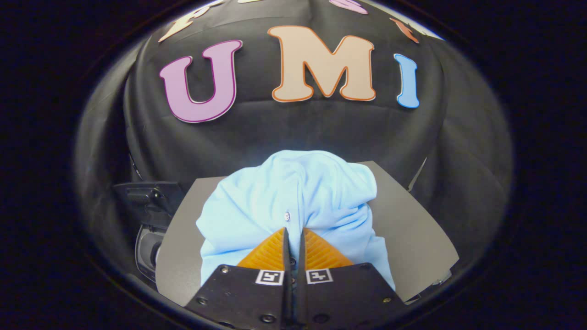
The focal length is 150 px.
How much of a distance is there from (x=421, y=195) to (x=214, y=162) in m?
1.16

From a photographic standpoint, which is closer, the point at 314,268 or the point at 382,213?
the point at 314,268

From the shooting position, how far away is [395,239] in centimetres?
14.1

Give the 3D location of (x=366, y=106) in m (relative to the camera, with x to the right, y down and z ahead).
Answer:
(0.220, -0.239, 0.404)

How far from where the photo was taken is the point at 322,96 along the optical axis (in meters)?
0.38

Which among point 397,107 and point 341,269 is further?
point 397,107

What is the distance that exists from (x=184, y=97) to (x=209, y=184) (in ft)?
1.19

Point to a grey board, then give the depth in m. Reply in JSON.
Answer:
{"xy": [412, 229], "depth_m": 0.148}

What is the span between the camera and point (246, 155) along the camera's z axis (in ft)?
1.59

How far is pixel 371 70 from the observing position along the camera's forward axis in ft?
1.05

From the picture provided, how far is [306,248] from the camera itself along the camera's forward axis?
101 millimetres

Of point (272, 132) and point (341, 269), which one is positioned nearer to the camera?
point (341, 269)

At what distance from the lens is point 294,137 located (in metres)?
0.46

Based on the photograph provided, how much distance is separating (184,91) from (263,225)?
50.2cm

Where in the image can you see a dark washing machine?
[149,247]

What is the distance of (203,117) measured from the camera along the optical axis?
0.38 m

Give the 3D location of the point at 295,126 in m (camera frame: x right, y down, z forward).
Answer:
(-0.007, -0.155, 0.435)

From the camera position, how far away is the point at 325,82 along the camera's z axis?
1.126 ft

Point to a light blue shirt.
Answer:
(284, 197)

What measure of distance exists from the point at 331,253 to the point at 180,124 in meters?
0.57
